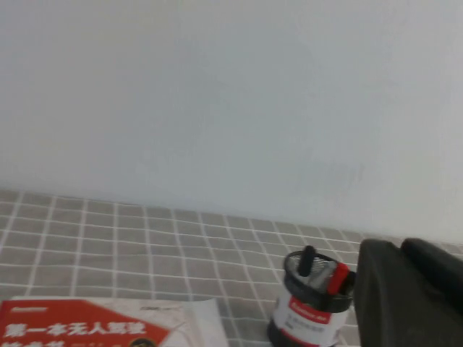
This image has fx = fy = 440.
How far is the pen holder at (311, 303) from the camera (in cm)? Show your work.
Actual span ≈ 7.7 cm
Edges: (279, 296), (347, 312)
Span in the image = √((347 − 279)² + (312 − 296)²) = 70 px
Distance from the camera = focal length × actual span ÷ span in the image = 440 × 7.7 ÷ 70 = 48.4 cm
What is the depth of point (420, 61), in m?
0.76
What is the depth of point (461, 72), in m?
0.78
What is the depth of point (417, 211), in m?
0.90
